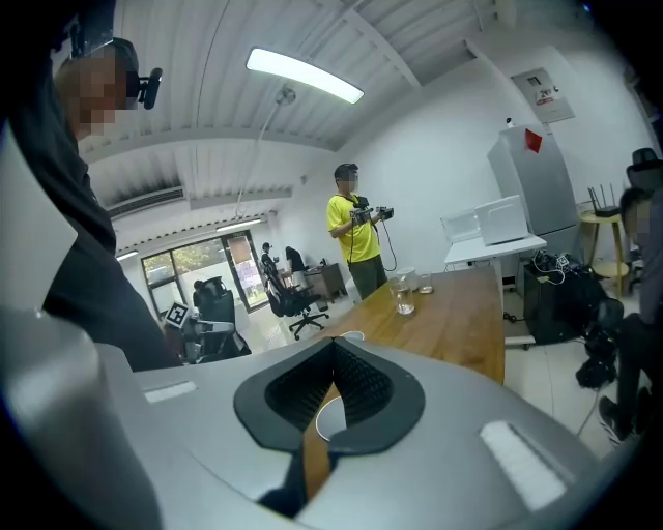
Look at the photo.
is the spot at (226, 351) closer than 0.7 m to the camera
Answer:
No.
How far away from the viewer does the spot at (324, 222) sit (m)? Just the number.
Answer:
3.276
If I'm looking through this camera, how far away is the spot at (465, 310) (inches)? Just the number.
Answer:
15.1
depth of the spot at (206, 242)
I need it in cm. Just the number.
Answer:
401.1
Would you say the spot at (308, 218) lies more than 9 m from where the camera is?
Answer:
No.
